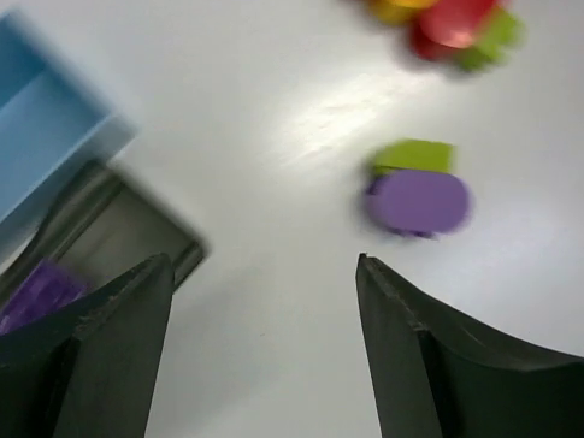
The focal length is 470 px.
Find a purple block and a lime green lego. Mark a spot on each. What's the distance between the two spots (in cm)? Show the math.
Purple block: pixel (419, 202), depth ≈ 29.8 cm
Lime green lego: pixel (417, 154), depth ≈ 29.9 cm
Offset in the image plane ≈ 3.1 cm
Depth offset = 29.9 - 29.8 = 0.1 cm
Straight-line distance = √(offset in the image plane² + depth offset²) = √(3.1² + 0.1²) = 3.1 cm
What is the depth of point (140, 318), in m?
0.120
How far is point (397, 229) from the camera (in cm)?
30.2
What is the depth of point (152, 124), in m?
0.312
